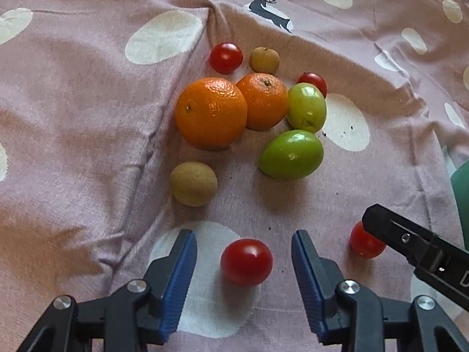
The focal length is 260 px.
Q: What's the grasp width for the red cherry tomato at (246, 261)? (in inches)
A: The width across the red cherry tomato at (246, 261) works out to 1.0 in.
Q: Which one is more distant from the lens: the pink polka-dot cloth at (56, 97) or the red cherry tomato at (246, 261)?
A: Of the pink polka-dot cloth at (56, 97) and the red cherry tomato at (246, 261), the one with the larger depth is the pink polka-dot cloth.
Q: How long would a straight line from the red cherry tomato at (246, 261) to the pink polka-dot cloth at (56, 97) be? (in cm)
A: The estimated distance from the pink polka-dot cloth at (56, 97) to the red cherry tomato at (246, 261) is 16.9 cm.
